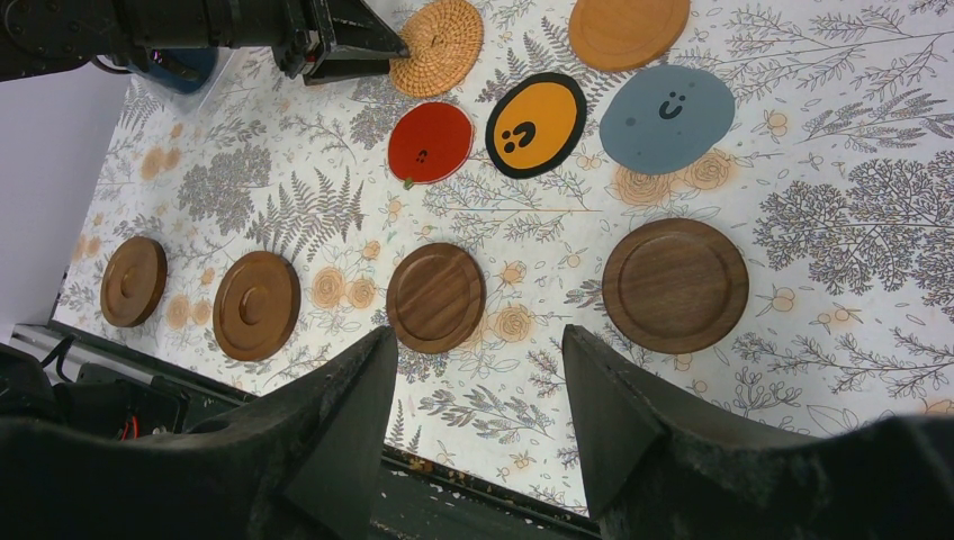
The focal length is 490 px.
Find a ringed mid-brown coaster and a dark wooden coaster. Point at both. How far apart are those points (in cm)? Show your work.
Ringed mid-brown coaster: pixel (674, 275), depth ≈ 31.8 cm
Dark wooden coaster: pixel (134, 276), depth ≈ 57.3 cm
Difference in the image plane ≈ 54.0 cm
Depth difference = 57.3 − 31.8 = 25.5 cm
Total distance = √(difference in the image plane² + depth difference²) = √(54.0² + 25.5²) = 59.7 cm
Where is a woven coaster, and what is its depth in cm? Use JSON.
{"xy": [442, 33], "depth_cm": 45.0}
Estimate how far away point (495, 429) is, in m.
0.355
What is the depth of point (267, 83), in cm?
55.1
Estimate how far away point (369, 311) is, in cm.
42.4
